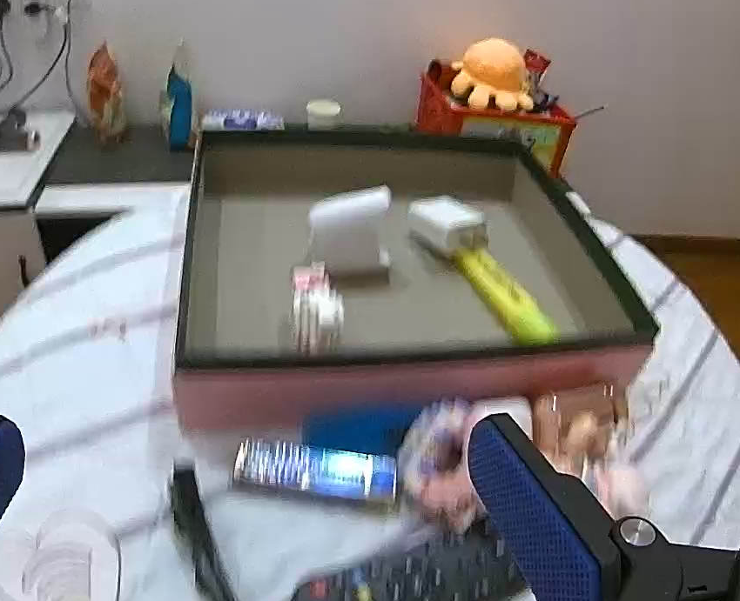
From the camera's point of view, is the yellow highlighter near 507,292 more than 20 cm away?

Yep.

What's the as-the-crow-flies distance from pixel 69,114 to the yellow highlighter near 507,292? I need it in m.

1.16 m.

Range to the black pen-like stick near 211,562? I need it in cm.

20 cm.

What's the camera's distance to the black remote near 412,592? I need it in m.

0.22 m.

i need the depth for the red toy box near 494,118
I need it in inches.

43 in.

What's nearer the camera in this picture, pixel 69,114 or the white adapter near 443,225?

The white adapter near 443,225.

